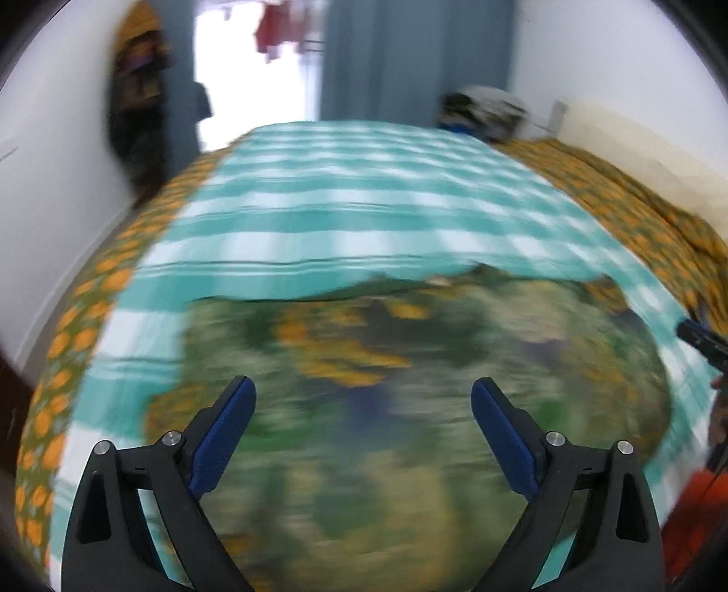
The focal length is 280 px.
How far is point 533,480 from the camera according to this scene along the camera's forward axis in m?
0.057

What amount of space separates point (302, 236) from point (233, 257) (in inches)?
4.51

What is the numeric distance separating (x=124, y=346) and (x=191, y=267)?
0.495ft

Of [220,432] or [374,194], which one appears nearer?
[220,432]

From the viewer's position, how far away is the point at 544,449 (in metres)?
0.062

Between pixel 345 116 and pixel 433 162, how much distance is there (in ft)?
5.454

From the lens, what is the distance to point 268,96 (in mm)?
2036

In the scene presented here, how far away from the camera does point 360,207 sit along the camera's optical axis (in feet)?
1.661

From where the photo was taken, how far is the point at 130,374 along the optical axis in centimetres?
21.7

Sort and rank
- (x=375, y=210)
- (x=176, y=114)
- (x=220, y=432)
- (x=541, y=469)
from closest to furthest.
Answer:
(x=541, y=469) → (x=220, y=432) → (x=375, y=210) → (x=176, y=114)

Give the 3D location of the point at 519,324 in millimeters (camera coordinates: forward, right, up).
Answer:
(272, 175, -23)

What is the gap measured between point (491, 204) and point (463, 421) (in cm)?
57.7

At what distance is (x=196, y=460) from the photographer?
62 millimetres

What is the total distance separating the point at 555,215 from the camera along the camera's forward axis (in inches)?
24.88

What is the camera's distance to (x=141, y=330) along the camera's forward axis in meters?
0.258

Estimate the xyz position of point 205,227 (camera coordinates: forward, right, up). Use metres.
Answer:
(0.423, -0.268, 0.131)

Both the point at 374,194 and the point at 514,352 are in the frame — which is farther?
the point at 374,194
